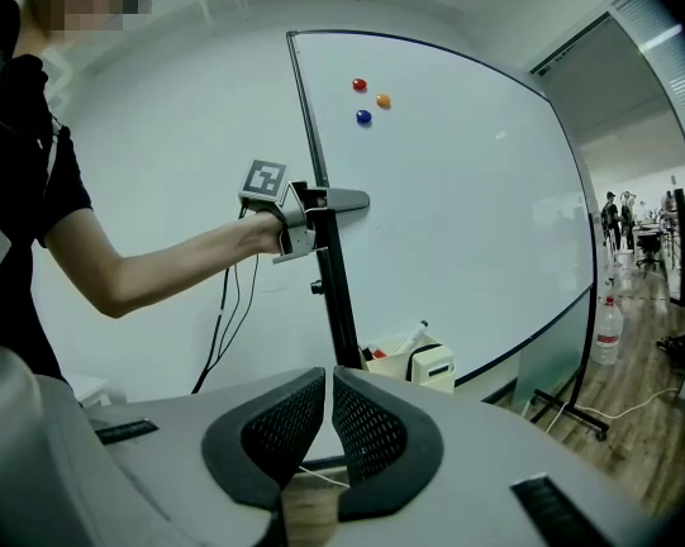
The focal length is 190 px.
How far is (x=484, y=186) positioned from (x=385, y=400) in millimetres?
424

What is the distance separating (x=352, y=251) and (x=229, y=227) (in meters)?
0.186

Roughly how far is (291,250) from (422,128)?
328 mm

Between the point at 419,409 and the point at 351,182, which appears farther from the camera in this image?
the point at 351,182

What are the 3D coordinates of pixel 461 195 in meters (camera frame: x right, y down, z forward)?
(0.223, -0.143, 0.314)

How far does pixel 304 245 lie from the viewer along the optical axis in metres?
0.256

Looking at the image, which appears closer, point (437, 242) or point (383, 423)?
point (383, 423)

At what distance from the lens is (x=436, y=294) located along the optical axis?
0.322m

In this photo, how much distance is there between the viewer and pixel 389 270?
308 millimetres

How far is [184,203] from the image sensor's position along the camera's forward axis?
0.625 m

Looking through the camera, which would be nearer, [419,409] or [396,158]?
[419,409]

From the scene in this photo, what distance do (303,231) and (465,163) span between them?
335 mm

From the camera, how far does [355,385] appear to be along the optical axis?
3.39 inches

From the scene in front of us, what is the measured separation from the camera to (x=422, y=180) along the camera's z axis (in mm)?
304

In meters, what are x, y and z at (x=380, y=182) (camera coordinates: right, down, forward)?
(0.064, -0.148, 0.296)

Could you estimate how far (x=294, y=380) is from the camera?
0.089 meters

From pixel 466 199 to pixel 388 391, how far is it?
370 mm

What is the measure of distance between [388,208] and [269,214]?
7.31 inches

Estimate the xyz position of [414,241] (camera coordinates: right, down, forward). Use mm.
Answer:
(121, -54, 310)

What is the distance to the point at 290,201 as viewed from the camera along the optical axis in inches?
8.93

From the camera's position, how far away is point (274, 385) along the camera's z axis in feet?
0.267
